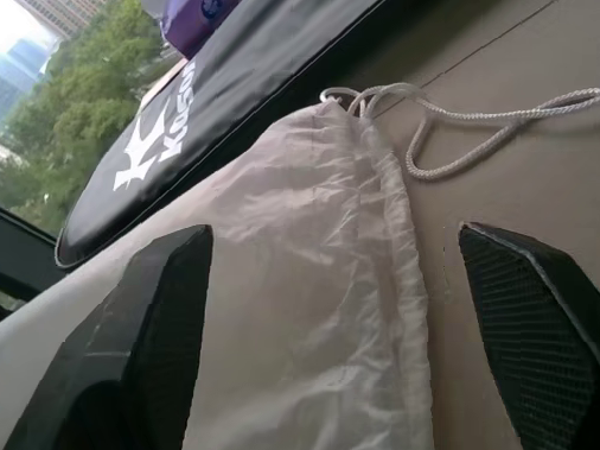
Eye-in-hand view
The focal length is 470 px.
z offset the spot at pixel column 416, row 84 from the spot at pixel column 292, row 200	59 millimeters.
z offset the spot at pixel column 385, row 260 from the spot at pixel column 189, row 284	74 millimeters.
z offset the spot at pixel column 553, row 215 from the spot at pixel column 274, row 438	21 millimeters.
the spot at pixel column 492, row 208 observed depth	160 millimeters.
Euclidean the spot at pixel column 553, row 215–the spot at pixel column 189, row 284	115 millimeters.
